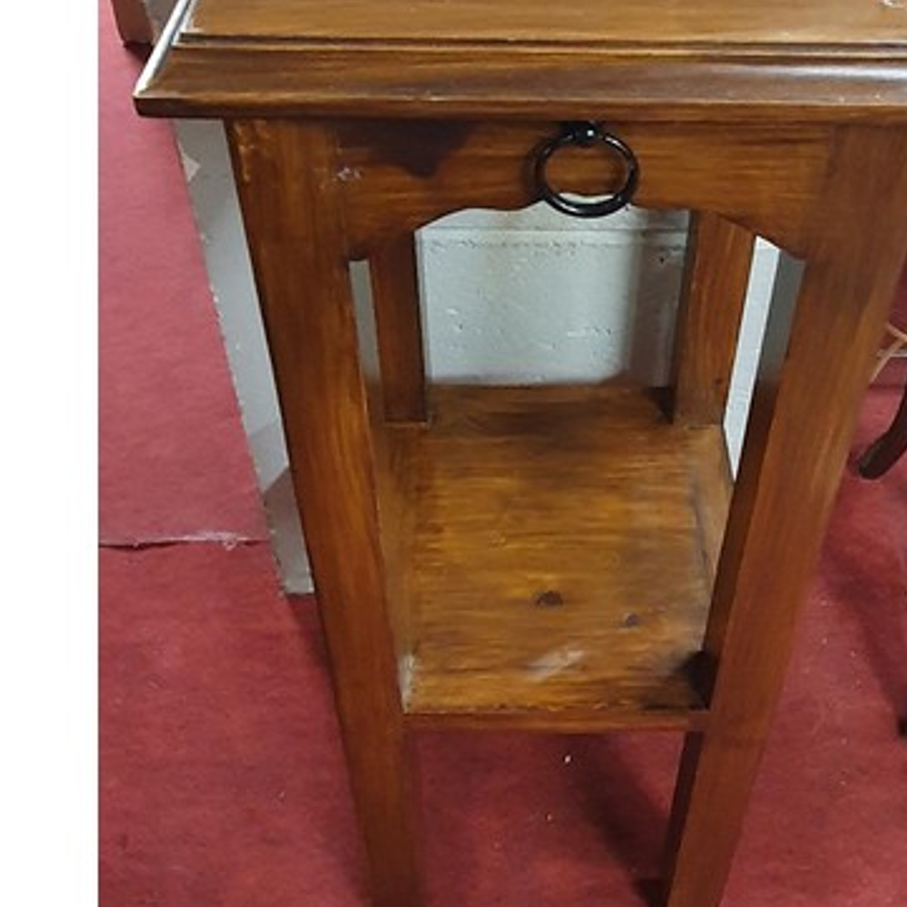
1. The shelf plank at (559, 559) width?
around 216mm
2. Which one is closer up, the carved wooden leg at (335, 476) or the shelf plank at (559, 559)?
the carved wooden leg
